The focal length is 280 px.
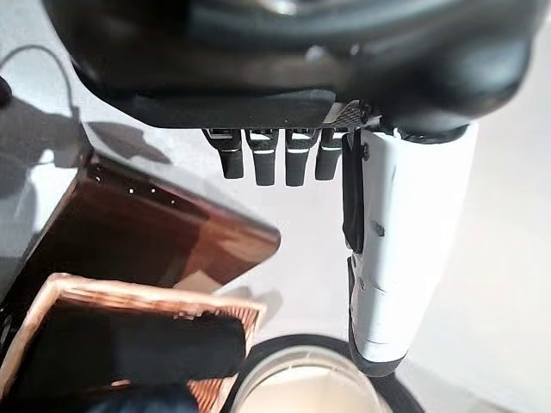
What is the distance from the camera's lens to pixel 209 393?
14.37 inches

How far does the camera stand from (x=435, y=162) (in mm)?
65

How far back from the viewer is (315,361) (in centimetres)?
44.4

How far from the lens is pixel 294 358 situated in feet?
1.48

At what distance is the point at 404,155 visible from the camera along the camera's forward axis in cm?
6.5

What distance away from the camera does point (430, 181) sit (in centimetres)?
6.6

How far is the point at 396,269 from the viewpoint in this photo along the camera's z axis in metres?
0.08

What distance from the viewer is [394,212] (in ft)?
0.23

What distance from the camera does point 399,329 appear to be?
0.309 ft
